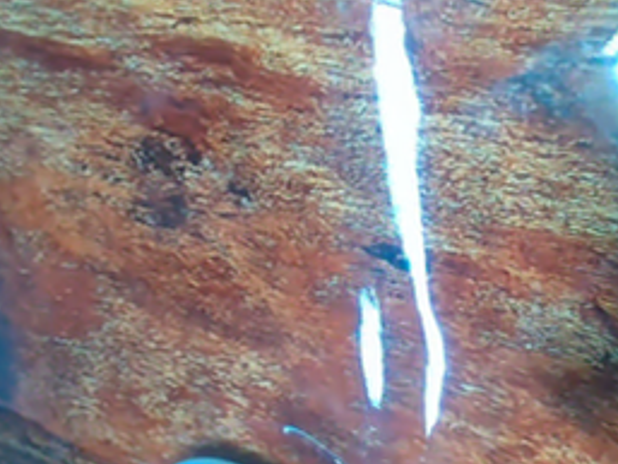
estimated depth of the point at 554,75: 245 millimeters
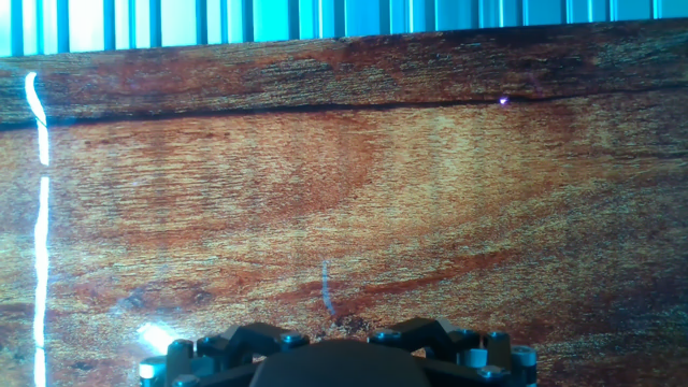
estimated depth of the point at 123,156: 425 millimeters
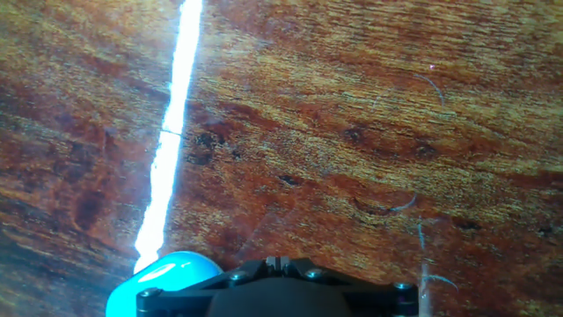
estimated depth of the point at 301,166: 355 millimeters
